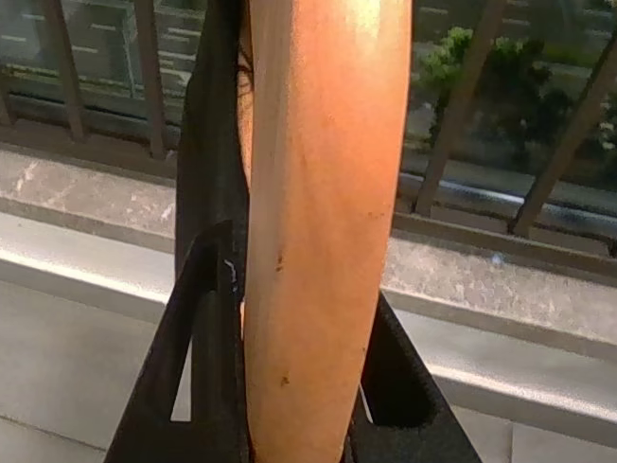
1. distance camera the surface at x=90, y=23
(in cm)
around 80 cm
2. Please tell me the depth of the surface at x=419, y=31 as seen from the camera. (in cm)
around 74 cm
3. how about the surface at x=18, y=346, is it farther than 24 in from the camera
yes
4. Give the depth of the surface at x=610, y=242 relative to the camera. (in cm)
around 89 cm
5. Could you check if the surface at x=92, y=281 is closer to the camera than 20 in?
no
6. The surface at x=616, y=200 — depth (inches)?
around 34 in
